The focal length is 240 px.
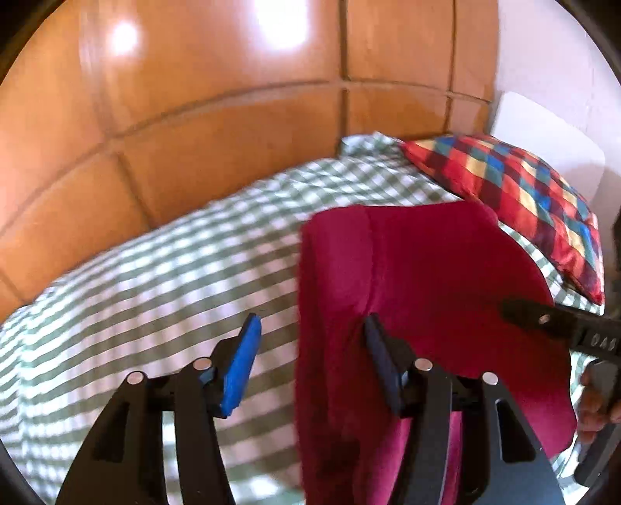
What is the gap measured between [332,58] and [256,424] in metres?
0.50

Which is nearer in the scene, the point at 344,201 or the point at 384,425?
the point at 384,425

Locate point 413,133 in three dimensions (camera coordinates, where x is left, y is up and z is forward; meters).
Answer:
(-0.277, 0.338, 0.527)

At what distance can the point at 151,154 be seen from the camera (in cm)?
27.4

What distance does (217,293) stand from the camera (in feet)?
0.71

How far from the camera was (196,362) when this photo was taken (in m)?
0.07

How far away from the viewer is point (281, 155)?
399 millimetres

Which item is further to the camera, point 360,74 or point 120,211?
point 360,74

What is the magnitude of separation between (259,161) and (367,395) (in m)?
0.39

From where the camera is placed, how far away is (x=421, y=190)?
0.31 metres

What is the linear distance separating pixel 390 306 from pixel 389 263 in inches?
1.23

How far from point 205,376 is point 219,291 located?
6.23 inches

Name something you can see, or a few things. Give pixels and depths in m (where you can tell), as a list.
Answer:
- green-and-white checked bedsheet (155,295): 0.216 m
- multicoloured checked pillow (520,202)
- white wall (543,70)
- crimson garment (427,280): 0.144 m

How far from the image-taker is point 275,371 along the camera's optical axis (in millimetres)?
168

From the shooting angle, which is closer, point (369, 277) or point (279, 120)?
point (369, 277)

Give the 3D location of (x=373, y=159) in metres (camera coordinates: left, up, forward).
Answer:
(-0.119, 0.187, 0.399)

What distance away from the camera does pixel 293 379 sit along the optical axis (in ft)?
0.54

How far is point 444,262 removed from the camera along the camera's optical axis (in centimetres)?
15.1
